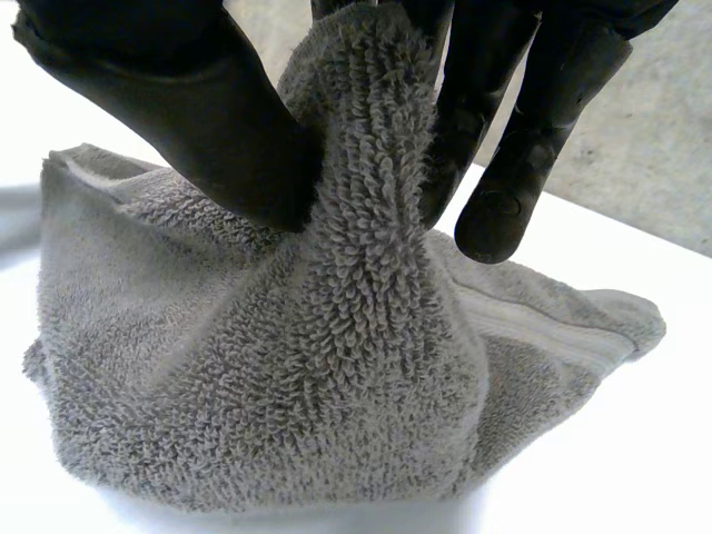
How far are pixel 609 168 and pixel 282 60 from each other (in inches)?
25.18

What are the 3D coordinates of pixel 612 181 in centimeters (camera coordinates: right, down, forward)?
(38.3, -12.0, 64.0)

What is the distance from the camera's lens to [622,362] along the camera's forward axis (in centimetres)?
30.5

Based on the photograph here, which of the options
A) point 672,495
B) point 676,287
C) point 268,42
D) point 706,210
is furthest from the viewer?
point 268,42

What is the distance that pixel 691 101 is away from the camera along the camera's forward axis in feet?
1.85

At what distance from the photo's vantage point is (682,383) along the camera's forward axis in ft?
1.01

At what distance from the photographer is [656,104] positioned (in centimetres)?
58.3

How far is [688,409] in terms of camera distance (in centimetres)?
28.3

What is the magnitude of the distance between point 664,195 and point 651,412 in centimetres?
46.1

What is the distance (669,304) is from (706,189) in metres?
0.26

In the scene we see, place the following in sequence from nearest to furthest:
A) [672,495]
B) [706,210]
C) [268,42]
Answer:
[672,495], [706,210], [268,42]

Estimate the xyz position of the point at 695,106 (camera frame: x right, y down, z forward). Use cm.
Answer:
(44.6, -20.4, 56.3)

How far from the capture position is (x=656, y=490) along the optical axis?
0.23 meters

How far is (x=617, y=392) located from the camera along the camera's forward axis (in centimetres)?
28.1

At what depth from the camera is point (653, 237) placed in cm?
62.4

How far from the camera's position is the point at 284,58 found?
885 mm

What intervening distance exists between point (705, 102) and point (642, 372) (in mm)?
452

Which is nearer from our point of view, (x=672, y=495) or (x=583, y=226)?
(x=672, y=495)

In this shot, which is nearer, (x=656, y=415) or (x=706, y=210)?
(x=656, y=415)

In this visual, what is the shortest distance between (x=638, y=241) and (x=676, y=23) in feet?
0.91

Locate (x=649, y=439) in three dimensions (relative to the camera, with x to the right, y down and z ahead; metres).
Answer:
(0.174, 0.104, 0.255)

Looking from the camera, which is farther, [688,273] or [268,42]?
[268,42]

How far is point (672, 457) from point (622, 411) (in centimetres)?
3.3
